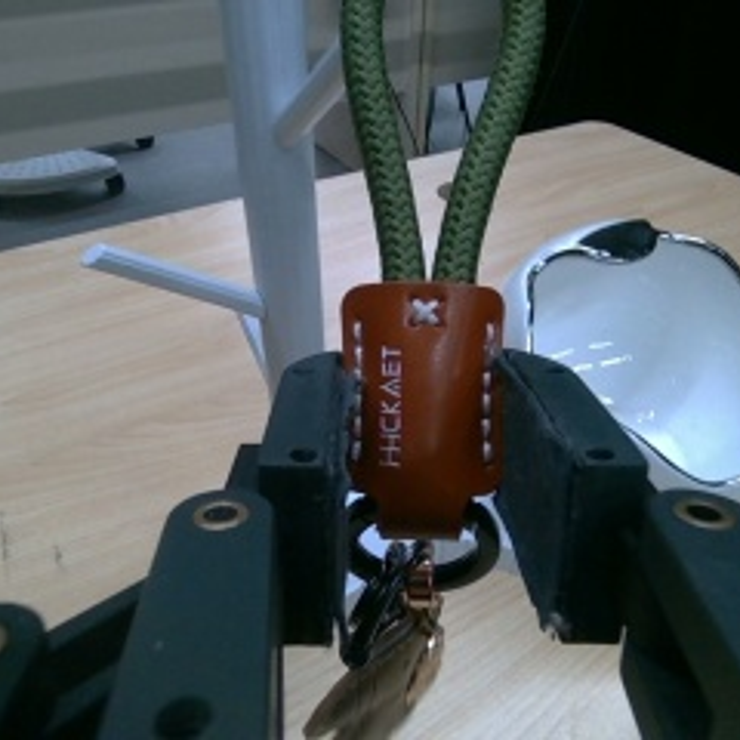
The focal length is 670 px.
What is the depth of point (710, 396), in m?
0.310
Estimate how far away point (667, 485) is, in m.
0.234
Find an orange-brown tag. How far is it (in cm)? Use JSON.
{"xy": [420, 328], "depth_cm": 10.1}
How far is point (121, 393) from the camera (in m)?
0.377
